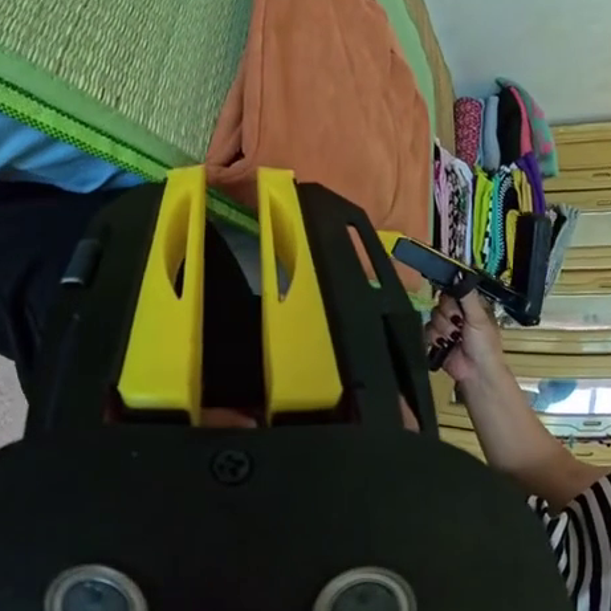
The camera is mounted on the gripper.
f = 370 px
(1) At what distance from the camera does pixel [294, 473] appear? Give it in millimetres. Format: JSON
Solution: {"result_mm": 58}
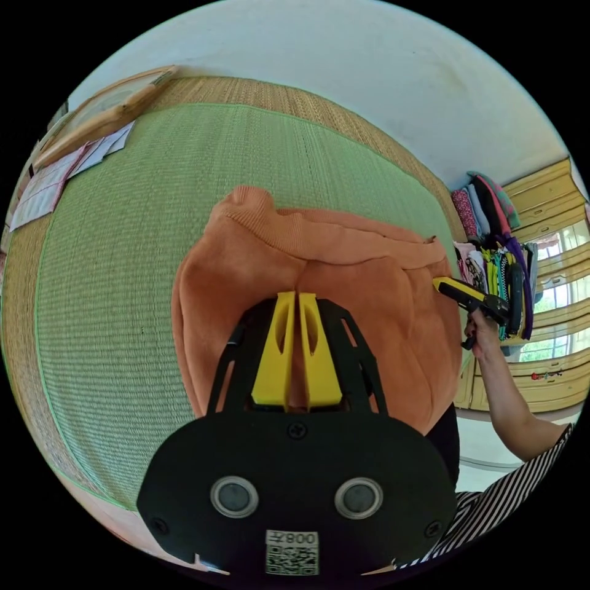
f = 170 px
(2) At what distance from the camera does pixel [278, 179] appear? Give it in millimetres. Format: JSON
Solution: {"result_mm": 261}
